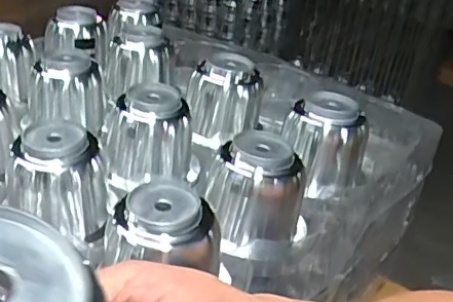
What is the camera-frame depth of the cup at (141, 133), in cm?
49.6
